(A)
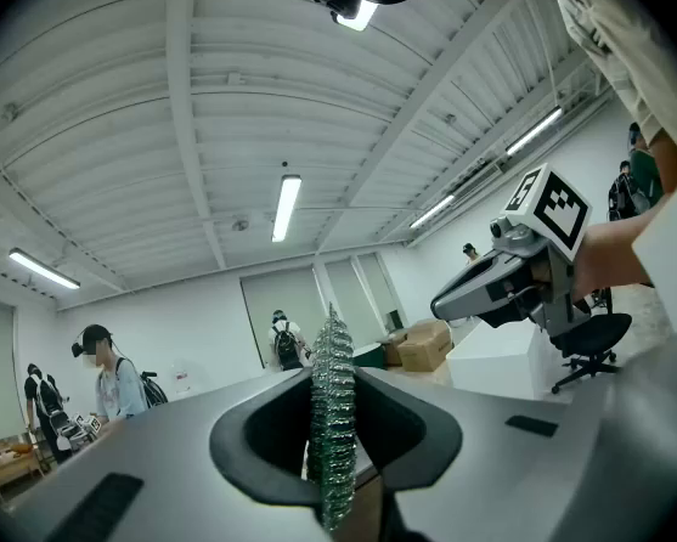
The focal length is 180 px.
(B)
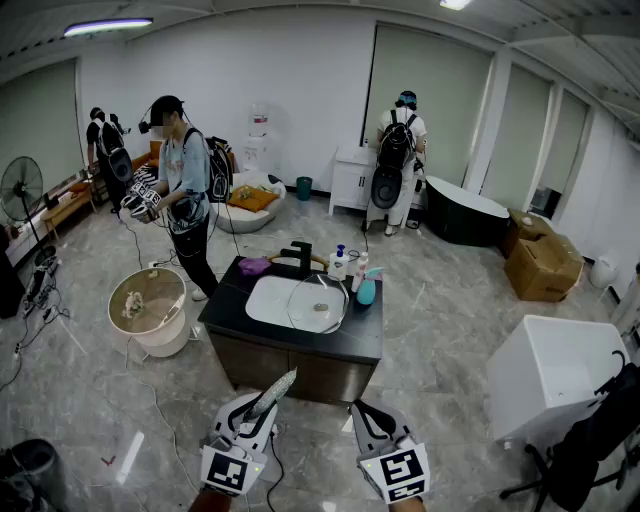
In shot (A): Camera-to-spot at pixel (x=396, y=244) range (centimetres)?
498
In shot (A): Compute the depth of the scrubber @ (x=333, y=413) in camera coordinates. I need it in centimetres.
8
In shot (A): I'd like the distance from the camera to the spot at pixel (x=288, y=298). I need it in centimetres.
337
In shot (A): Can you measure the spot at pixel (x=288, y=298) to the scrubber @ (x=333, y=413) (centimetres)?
345
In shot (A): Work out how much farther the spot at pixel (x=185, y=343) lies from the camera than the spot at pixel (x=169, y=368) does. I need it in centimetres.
33
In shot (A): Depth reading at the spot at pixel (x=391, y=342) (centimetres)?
324
